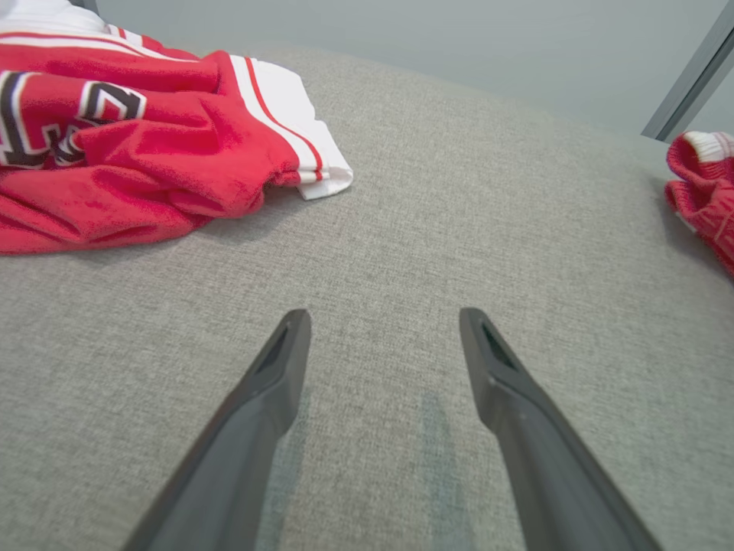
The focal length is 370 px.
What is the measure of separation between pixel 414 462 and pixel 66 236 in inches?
5.99

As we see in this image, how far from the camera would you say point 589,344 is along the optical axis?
0.499 feet

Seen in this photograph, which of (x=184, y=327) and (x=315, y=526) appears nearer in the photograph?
(x=315, y=526)

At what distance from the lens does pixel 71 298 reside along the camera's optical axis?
146mm

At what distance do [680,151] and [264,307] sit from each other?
26.3 cm

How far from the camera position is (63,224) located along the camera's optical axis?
5.89 inches

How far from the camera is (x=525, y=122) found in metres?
0.31

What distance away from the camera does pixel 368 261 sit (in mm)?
169

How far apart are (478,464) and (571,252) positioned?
0.405 ft

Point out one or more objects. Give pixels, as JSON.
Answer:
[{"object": "jersey", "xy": [96, 167]}]

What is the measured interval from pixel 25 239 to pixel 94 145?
4.6 cm

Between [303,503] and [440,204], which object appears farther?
[440,204]

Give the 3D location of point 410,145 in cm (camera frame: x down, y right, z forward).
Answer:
(-8.3, 2.8, 24.2)

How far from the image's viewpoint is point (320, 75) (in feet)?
1.04

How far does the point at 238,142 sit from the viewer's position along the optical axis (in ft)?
0.59

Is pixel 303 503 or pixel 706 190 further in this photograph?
pixel 706 190

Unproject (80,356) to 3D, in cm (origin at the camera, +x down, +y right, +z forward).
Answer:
(2.8, -9.9, 13.2)

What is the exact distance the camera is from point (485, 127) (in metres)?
0.28
